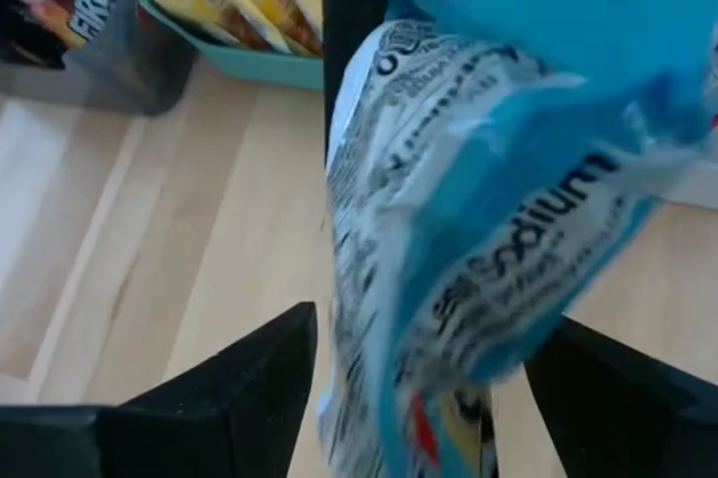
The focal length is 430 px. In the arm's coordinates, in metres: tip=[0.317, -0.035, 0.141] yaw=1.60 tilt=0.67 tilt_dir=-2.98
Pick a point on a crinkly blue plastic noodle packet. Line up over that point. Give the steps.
Crinkly blue plastic noodle packet: pixel (503, 161)
Going straight down, the gripper lands at: (422, 357)
Error right in the picture ≈ 0.014 m
Error up in the picture ≈ 0.015 m
Picture right, in the arm's axes = (cos(yaw), sin(yaw)) = (cos(1.60), sin(1.60)) = (-0.029, 1.000)
Picture up, in the arm's axes = (-sin(yaw), cos(yaw)) = (-1.000, -0.029)
Move = error right * picture right + error up * picture up = 0.014 * (-0.029, 1.000) + 0.015 * (-1.000, -0.029) = (-0.015, 0.014) m
Target = tip + move = (0.317, -0.035) + (-0.015, 0.014) = (0.302, -0.021) m
Distance to move = sqrt((-0.015)^2 + 0.014^2) = 0.021 m
Already lined up (within 0.02 m)? 0.021 >= 0.02, so no
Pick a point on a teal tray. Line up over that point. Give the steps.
Teal tray: pixel (253, 65)
Going straight down, the gripper lands at: (422, 357)
Error right in the picture ≈ -0.103 m
Error up in the picture ≈ 0.180 m
Picture right, in the arm's axes = (cos(yaw), sin(yaw)) = (cos(1.60), sin(1.60)) = (-0.029, 1.000)
Picture up, in the arm's axes = (-sin(yaw), cos(yaw)) = (-1.000, -0.029)
Move = error right * picture right + error up * picture up = -0.103 * (-0.029, 1.000) + 0.180 * (-1.000, -0.029) = (-0.177, -0.108) m
Target = tip + move = (0.317, -0.035) + (-0.177, -0.108) = (0.140, -0.143) m
Distance to move = sqrt((-0.177)^2 + (-0.108)^2) = 0.207 m
Already lined up (within 0.02 m)? 0.207 >= 0.02, so no
